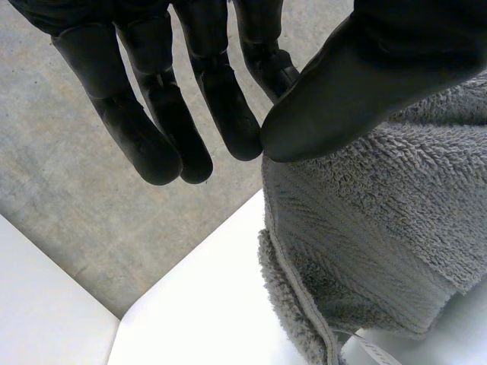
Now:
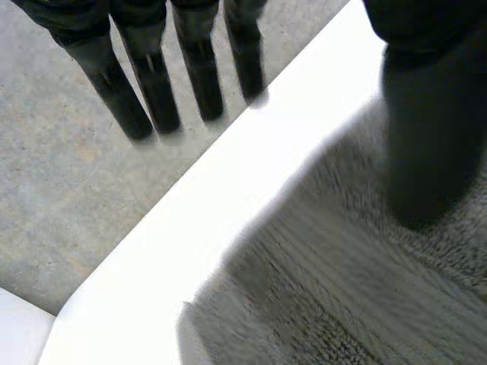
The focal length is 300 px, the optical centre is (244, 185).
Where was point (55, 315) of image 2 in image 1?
[119, 319]
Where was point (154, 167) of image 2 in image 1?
[206, 210]
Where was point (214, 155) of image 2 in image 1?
[253, 205]
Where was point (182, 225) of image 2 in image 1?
[226, 259]
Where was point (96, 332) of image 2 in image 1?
[158, 332]
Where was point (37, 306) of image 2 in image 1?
[107, 310]
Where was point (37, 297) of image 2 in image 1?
[108, 302]
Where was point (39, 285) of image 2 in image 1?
[111, 293]
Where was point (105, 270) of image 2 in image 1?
[161, 287]
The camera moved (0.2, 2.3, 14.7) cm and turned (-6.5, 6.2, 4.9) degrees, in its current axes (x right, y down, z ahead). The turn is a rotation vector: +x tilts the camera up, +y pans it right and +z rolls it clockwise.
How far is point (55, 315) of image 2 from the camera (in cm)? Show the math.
In image 1: (119, 319)
Lens distortion: small
Corrected for the turn = (119, 319) rotated by (6.5, -6.2, -4.9) degrees = (97, 297)
Shift in x = 97 - 55 = 42 px
Pixels from centre = 97 - 244 = -147 px
Depth = (focal length * move right - pixels from centre * move ahead) / shift = (300 * 0.2 - (-147) * 14.7) / 42 = (60 - (-2160.9)) / 42 = 2220.9 / 42 = 52.9 cm
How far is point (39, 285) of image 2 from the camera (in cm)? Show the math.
In image 1: (111, 293)
Lens distortion: small
Corrected for the turn = (111, 293) rotated by (6.5, -6.2, -4.9) degrees = (85, 273)
Shift in x = 85 - 39 = 46 px
Pixels from centre = 85 - 244 = -159 px
Depth = (focal length * move right - pixels from centre * move ahead) / shift = (300 * 0.2 - (-159) * 14.7) / 46 = (60 - (-2337.3)) / 46 = 2397.3 / 46 = 52.1 cm
